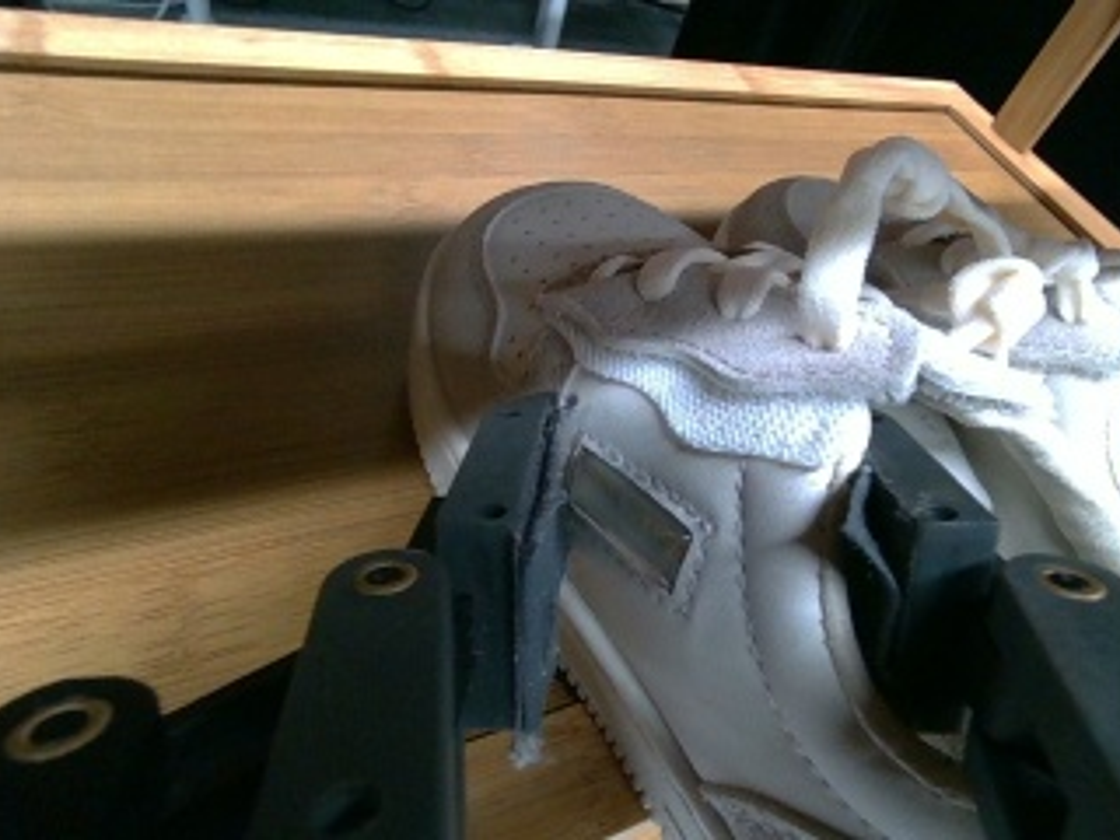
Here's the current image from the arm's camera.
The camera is 5in above the shelf.
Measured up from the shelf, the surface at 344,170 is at 0in.
